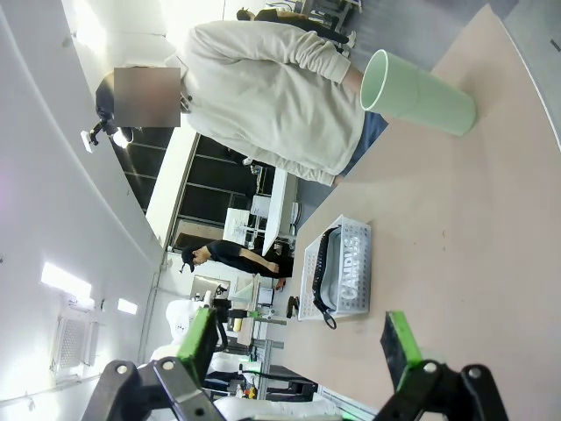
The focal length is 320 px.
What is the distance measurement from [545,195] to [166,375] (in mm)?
333

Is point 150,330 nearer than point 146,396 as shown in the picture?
No

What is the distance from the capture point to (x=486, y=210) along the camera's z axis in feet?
1.032

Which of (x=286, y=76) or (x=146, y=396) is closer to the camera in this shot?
(x=146, y=396)

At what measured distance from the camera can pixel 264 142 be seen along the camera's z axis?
3.060ft

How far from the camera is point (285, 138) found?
0.896 metres

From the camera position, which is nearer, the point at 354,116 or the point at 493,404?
the point at 493,404

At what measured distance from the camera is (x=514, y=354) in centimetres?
22.9

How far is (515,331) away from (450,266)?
14.5 centimetres

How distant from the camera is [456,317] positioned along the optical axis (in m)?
0.339

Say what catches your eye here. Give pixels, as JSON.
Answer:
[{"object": "cup", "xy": [420, 92]}, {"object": "basket", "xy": [337, 267]}]

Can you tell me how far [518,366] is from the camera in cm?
21.9

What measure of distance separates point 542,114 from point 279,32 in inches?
26.09

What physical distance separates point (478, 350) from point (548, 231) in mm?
150

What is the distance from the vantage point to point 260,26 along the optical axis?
2.363ft

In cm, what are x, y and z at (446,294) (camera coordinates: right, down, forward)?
(22.2, 9.6, 36.8)

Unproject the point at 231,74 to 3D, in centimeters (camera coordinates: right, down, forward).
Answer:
(-11.6, -38.4, 78.0)

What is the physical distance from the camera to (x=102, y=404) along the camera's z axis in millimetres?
74
